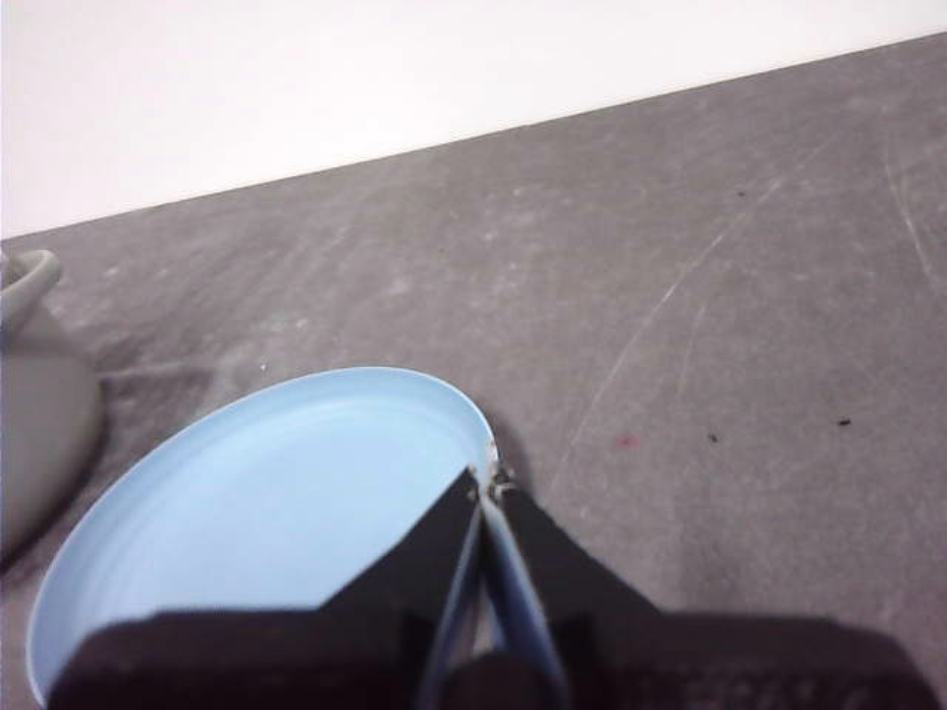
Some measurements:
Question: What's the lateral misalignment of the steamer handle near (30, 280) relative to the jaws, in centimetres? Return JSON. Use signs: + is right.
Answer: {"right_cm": -20.9}

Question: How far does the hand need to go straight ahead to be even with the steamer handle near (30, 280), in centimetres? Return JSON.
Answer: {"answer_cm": 18.5}

